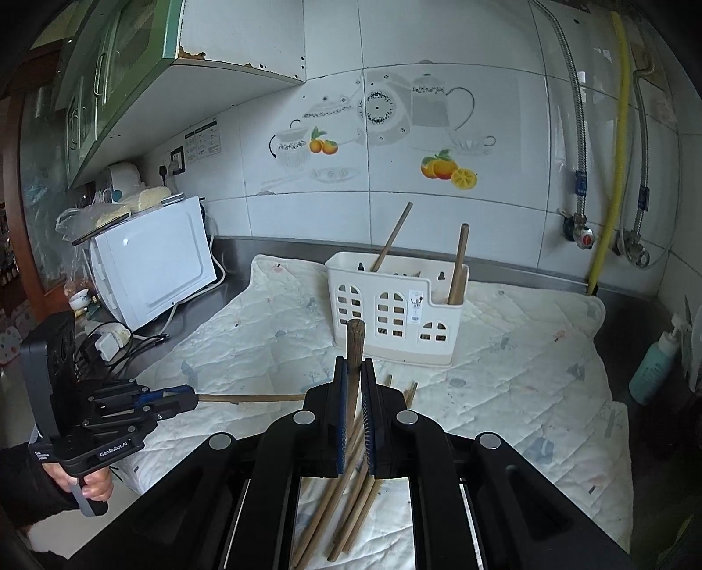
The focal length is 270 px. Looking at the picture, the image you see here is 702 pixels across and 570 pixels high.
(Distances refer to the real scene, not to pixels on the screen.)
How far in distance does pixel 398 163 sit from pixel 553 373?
443mm

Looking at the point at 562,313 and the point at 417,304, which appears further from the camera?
the point at 562,313

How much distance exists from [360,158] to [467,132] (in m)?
0.205

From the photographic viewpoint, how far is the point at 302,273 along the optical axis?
59.3 cm

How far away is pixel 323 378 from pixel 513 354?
0.309 metres

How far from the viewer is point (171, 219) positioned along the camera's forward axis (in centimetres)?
52.0

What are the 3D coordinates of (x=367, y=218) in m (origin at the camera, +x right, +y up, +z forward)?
(0.034, 0.156, 0.513)

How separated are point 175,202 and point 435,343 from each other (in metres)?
0.633

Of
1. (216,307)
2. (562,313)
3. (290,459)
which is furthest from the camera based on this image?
(216,307)

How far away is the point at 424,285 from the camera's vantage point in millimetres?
324

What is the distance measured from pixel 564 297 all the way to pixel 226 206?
32.13 inches

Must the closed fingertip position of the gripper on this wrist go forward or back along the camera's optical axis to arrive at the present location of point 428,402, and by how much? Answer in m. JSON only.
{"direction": "forward", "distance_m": 0.193}

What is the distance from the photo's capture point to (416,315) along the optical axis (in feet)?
1.149

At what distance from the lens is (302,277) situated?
23.41 inches

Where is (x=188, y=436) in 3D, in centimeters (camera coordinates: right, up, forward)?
(-21.3, -18.2, 27.3)

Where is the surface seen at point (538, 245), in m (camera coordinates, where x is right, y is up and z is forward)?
(0.334, 0.094, 0.389)

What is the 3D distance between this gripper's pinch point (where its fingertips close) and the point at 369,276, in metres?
0.228

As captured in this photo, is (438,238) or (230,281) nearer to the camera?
(438,238)

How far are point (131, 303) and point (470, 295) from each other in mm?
715

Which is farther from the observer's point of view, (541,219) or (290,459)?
(541,219)

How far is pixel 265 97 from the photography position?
0.459 meters

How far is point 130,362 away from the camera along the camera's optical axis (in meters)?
0.415

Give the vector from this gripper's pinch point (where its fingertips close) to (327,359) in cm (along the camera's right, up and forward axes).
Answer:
(-3.7, -5.8, 27.9)

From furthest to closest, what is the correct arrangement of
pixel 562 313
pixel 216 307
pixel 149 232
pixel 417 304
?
pixel 216 307 > pixel 149 232 > pixel 562 313 > pixel 417 304

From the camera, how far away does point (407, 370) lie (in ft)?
1.237

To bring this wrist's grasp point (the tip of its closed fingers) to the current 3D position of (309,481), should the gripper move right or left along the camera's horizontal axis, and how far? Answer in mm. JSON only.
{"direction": "left", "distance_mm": 44}

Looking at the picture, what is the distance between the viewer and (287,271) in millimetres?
608
